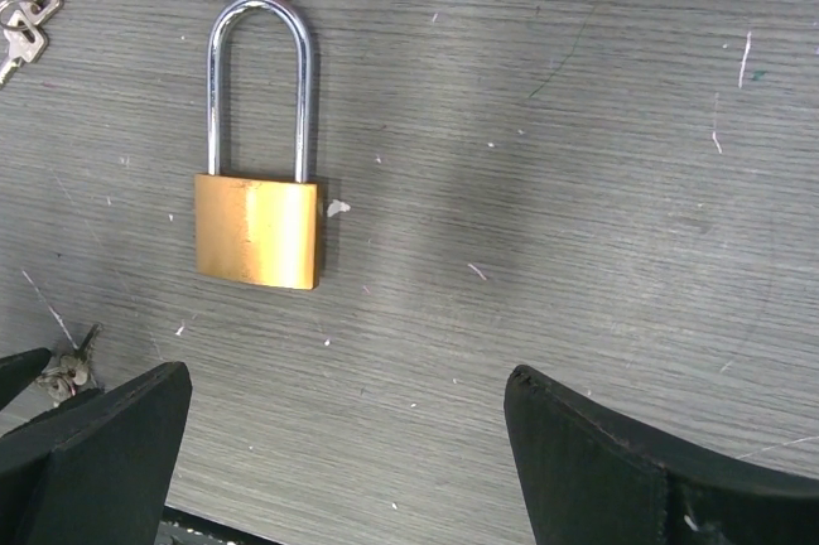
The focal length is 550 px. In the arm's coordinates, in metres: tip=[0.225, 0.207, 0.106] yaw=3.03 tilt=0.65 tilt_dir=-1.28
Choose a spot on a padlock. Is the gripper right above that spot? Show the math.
Padlock: pixel (258, 215)
Spot straight below the gripper: (409, 291)
Offset right in the picture ≈ -0.061 m
Offset up in the picture ≈ 0.033 m
Picture right, in the arm's axes = (cos(yaw), sin(yaw)) = (cos(3.03), sin(3.03)) = (-0.994, 0.111)
Picture up, in the arm's axes = (-sin(yaw), cos(yaw)) = (-0.111, -0.994)
Move = offset right × picture right + offset up × picture up = -0.061 × (-0.994, 0.111) + 0.033 × (-0.111, -0.994) = (0.057, -0.040) m
Goal = tip + move = (0.225, 0.207) + (0.057, -0.040) = (0.282, 0.167) m
Distance to move = √(0.057² + (-0.040)²) = 0.070 m
Lined up (within 0.02 m)? 0.070 ≥ 0.02, so no
